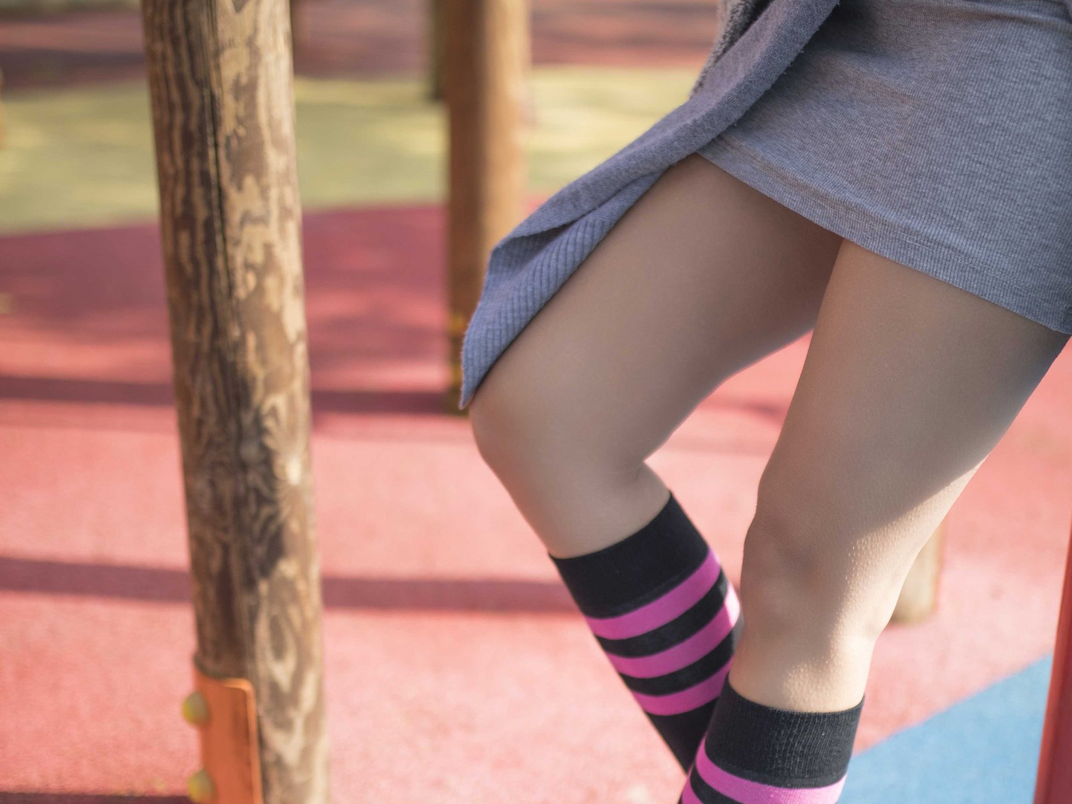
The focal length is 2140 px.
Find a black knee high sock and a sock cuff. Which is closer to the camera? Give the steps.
Black knee high sock: at (679, 695), depth ≈ 160.7 cm
Sock cuff: at (777, 741), depth ≈ 146.0 cm
Comparison: 146.0 < 160.7
Answer: sock cuff
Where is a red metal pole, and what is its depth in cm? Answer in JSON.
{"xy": [1071, 743], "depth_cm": 168.0}
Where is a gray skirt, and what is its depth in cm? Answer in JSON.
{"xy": [949, 115], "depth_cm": 135.2}
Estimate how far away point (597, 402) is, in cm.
148.1
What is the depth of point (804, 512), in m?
1.42
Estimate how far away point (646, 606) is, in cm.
155.8
